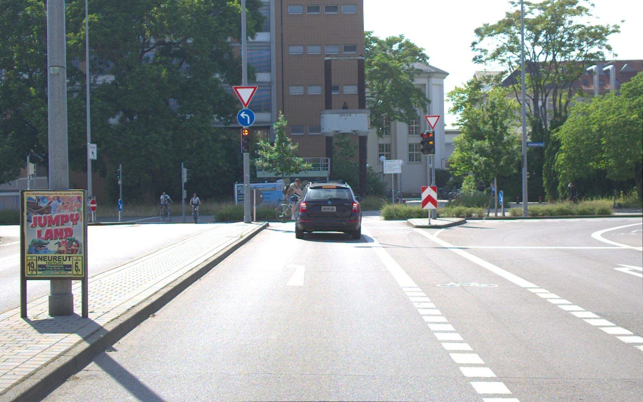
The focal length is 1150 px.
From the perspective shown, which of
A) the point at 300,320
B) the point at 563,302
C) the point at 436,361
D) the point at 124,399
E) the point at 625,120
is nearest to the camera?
the point at 124,399

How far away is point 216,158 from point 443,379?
228 ft

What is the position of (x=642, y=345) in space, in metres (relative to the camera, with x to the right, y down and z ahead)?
(3.07, 1.40, 10.91)

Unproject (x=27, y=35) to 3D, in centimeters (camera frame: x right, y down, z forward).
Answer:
(-1908, -1047, 7501)

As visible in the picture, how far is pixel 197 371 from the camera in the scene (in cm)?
915

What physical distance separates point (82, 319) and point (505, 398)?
4782 millimetres

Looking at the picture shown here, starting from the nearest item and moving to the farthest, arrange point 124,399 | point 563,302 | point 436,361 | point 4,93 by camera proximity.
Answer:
point 124,399, point 436,361, point 563,302, point 4,93

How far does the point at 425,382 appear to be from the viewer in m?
8.81

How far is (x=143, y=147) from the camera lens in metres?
75.6

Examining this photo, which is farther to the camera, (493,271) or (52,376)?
(493,271)

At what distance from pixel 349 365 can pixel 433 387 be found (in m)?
1.19

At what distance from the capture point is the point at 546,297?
49.9 ft

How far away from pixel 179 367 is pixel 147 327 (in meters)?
2.48

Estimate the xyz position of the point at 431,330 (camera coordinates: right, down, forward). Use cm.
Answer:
(116, 138, 1192)

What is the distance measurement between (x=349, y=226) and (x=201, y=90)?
50.5 m

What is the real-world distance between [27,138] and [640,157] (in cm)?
3945

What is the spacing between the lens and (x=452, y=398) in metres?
8.15

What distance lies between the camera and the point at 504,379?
29.7ft

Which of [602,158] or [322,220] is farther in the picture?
[602,158]

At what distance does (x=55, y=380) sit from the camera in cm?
818

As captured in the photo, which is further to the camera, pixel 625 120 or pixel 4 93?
pixel 4 93

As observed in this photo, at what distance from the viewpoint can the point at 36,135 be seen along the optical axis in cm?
7640

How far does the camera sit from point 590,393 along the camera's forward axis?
8454 mm
